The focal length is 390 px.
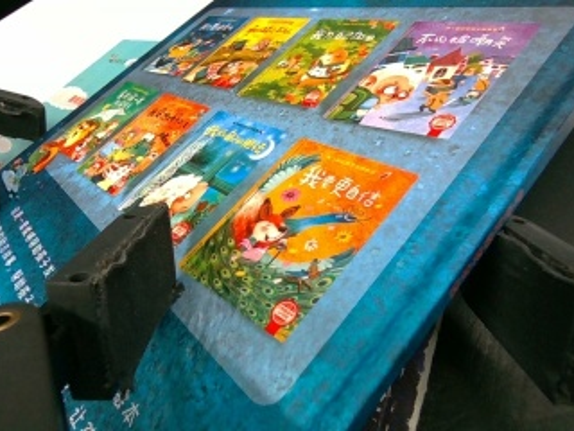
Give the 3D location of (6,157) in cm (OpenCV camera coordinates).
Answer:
(-16.9, -3.5, 23.3)

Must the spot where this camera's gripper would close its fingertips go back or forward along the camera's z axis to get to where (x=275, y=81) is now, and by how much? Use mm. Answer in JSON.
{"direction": "forward", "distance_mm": 38}

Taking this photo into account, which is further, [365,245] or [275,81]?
[275,81]

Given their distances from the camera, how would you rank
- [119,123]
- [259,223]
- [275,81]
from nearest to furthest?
1. [259,223]
2. [275,81]
3. [119,123]

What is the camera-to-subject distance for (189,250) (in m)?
0.097

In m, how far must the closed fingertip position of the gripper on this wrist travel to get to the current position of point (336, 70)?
0.063

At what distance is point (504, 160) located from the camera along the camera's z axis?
81 mm

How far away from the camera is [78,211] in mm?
139

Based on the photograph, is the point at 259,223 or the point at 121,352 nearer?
the point at 121,352

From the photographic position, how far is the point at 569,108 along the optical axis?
8.4 cm

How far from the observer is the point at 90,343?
0.209 ft

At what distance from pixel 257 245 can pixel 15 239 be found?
10.8 centimetres

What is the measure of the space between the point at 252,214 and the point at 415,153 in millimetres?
42

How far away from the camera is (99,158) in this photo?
16.4 centimetres

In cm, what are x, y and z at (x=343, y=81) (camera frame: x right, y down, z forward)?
(1.9, -4.4, 12.8)

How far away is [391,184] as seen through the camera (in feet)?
0.288

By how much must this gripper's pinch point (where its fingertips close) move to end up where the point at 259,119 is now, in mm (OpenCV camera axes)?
(-18, -39, 21)

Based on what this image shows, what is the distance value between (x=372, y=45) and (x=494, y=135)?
2.81 inches

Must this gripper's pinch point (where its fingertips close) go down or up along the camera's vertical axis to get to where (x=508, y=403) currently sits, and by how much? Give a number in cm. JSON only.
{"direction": "down", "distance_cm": 3.9}

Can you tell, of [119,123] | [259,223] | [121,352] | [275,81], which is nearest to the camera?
[121,352]

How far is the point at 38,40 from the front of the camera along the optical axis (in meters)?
0.371

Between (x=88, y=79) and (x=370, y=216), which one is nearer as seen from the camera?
(x=370, y=216)

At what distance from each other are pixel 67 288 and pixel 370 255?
0.178ft

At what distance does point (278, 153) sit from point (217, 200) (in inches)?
0.86

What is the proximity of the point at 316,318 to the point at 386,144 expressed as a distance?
0.047 metres

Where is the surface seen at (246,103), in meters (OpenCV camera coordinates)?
(-0.015, -0.042, 0.147)

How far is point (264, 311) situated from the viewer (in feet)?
0.259
